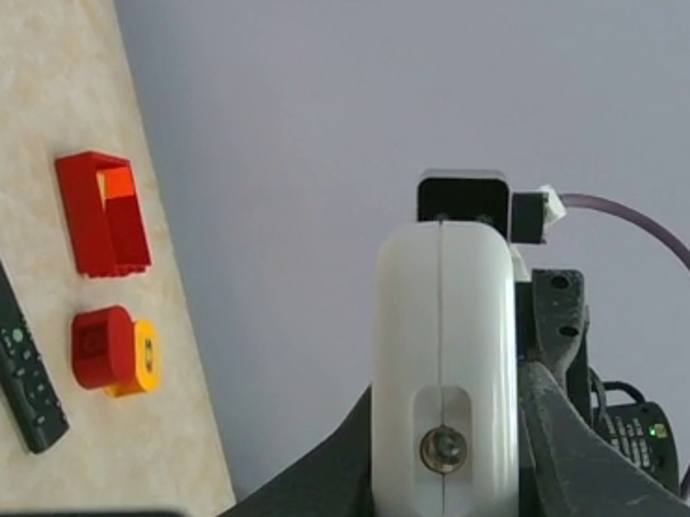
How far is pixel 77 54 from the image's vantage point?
77.3 cm

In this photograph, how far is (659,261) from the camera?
82.9 cm

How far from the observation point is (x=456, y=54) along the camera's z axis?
86.1cm

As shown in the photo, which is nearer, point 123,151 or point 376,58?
point 123,151

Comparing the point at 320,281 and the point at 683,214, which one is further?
the point at 320,281

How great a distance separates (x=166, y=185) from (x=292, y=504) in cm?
87.3

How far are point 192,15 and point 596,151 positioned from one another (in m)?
0.466

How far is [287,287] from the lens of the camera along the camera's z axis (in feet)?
3.001

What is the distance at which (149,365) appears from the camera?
27.64 inches

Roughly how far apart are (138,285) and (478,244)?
0.717 metres

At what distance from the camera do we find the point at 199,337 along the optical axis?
0.937 metres

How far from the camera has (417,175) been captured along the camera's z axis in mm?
878

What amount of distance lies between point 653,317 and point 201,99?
55.1 cm

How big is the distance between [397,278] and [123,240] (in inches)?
26.07

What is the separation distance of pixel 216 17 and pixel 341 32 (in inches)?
5.49

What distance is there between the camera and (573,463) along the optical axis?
9.5 centimetres

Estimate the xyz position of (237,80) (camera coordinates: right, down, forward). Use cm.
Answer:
(-11.4, -19.4, 91.3)

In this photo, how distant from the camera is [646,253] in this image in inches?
32.71

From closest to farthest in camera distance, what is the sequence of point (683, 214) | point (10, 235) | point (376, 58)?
point (10, 235)
point (683, 214)
point (376, 58)

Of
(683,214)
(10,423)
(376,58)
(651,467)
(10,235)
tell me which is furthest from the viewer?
(376,58)

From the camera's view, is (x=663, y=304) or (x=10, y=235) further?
(x=663, y=304)

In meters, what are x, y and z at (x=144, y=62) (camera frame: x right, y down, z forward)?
(-0.217, -0.216, 0.934)

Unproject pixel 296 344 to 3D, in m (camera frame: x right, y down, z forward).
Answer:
(-0.051, 0.097, 0.916)
